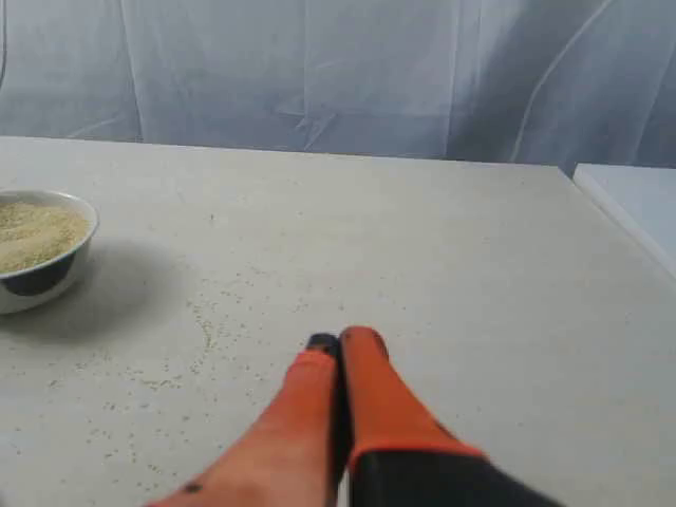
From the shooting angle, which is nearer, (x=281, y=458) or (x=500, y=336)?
(x=281, y=458)

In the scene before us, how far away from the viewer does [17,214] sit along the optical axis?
41.5 cm

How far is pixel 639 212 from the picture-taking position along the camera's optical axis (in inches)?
23.20

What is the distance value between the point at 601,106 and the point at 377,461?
83.4 centimetres

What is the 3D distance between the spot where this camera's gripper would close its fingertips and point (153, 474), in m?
0.222

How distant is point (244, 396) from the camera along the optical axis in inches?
13.37

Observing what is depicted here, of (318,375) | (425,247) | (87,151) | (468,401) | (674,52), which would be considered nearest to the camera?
(318,375)

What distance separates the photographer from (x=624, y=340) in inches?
16.57

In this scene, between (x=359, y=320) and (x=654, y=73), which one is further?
(x=654, y=73)

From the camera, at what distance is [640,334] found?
429mm

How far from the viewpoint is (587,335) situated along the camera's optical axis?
422mm

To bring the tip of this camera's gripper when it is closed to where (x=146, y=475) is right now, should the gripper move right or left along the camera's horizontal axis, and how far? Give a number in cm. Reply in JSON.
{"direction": "left", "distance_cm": 10.6}

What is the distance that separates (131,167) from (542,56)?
56.8 cm

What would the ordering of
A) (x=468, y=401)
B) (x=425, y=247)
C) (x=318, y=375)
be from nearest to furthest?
(x=318, y=375), (x=468, y=401), (x=425, y=247)

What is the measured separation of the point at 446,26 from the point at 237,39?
0.286m

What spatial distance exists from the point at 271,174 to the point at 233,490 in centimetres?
57.4

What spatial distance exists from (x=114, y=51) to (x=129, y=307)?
1.537ft

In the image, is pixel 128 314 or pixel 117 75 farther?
pixel 117 75

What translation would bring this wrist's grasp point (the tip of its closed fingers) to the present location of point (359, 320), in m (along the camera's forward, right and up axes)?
(0.293, 0.017, -0.037)

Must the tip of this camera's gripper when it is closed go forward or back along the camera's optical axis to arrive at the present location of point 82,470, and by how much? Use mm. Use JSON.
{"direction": "forward", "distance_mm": 168}

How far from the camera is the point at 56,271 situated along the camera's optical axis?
371mm

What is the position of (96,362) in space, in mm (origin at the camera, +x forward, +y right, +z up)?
(353, -161, -89)

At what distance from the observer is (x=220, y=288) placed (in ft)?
1.415

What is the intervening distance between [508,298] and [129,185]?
0.406 meters

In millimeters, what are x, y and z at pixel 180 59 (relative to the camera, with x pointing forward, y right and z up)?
(731, -218, 239)

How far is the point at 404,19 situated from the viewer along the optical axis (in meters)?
0.708

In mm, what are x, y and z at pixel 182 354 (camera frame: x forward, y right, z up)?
(366, -108, -86)
